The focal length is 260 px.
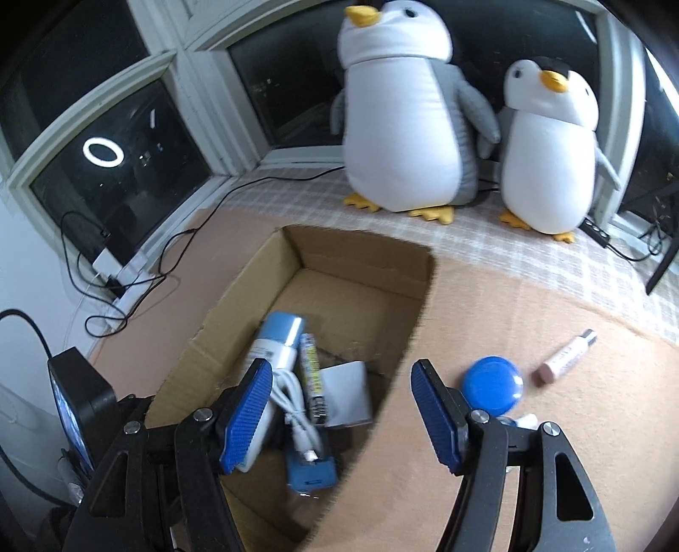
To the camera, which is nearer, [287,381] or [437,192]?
[287,381]

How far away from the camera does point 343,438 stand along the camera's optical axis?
182mm

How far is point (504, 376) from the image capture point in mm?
168

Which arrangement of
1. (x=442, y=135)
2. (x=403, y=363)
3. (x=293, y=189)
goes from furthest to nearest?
(x=293, y=189) → (x=442, y=135) → (x=403, y=363)

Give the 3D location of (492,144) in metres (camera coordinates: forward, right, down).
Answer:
(0.225, 0.171, -0.170)

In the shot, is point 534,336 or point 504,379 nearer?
point 504,379

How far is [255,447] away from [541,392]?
0.23 metres

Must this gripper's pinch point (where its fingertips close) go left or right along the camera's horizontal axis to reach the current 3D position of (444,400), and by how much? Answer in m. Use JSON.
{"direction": "right", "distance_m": 0.035}

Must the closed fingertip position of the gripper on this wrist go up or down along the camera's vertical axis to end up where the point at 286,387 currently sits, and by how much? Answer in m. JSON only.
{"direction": "down", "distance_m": 0.032}

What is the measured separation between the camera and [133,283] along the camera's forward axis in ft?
1.18

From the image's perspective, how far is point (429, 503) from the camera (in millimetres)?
140

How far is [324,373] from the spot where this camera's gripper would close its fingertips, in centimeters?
7.1

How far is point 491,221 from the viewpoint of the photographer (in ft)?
0.92

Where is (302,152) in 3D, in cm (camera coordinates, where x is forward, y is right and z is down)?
(48.3, -7.9, -29.5)

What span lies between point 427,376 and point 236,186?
56.4cm

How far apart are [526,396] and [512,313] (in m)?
0.08

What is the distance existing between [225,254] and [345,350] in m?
0.26

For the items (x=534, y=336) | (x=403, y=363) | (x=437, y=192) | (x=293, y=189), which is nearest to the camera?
(x=403, y=363)

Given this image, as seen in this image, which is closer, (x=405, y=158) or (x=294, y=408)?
(x=294, y=408)

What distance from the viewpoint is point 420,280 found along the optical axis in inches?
8.75

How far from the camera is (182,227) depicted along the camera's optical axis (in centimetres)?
46.9

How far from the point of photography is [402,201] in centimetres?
29.6

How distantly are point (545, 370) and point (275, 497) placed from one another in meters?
0.24

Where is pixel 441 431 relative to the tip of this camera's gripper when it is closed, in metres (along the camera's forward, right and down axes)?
(-0.056, 0.032, 0.008)

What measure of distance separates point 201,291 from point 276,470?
0.862 feet

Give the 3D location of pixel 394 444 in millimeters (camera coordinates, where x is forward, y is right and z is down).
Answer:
(175, 41, 114)

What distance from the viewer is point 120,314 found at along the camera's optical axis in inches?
13.43
